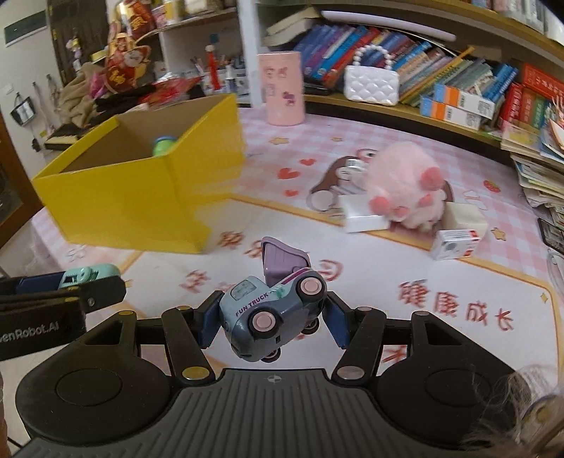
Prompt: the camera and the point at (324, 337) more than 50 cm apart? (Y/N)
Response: N

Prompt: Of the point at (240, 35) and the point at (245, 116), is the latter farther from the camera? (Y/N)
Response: N

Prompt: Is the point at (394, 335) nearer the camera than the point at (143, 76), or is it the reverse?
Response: The point at (394, 335) is closer.

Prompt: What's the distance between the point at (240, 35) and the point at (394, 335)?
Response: The distance is about 107.5 cm.

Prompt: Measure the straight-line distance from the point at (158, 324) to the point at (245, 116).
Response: It's about 61.9 cm.

